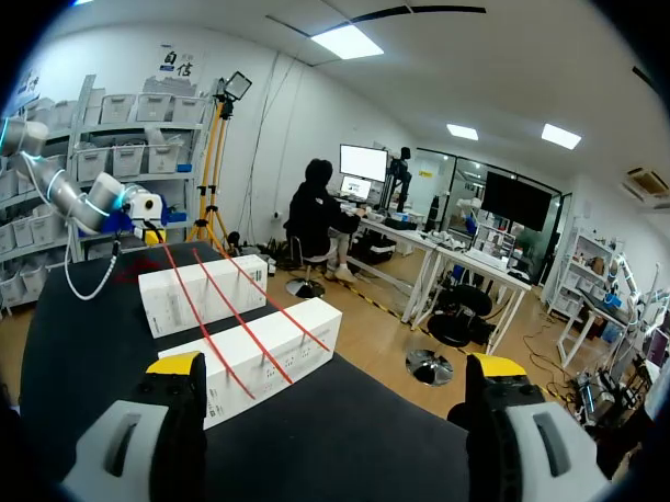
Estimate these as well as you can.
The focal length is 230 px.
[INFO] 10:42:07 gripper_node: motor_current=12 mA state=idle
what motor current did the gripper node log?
The gripper node logged a motor current of 12 mA.

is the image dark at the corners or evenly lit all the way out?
The corners go dark, with black vignetting from the wide fisheye lens.

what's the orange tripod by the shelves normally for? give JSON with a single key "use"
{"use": "holding up equipment such as a work light"}

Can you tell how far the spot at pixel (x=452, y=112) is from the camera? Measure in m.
Seen from the camera, the spot at pixel (x=452, y=112) lies at a depth of 2.96 meters.

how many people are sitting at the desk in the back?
one person

